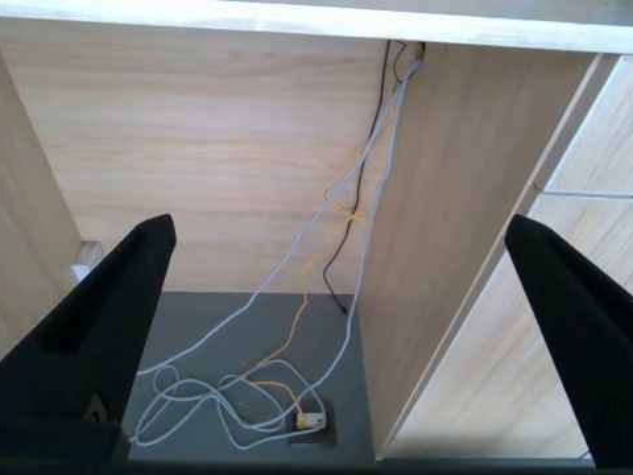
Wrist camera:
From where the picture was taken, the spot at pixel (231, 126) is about 87.0 centimetres away.
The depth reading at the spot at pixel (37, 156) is 87.5 centimetres.
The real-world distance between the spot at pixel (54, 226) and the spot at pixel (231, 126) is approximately 44.4 centimetres.
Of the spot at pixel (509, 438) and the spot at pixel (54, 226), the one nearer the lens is the spot at pixel (509, 438).
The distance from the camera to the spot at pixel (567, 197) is 39.1 centimetres.
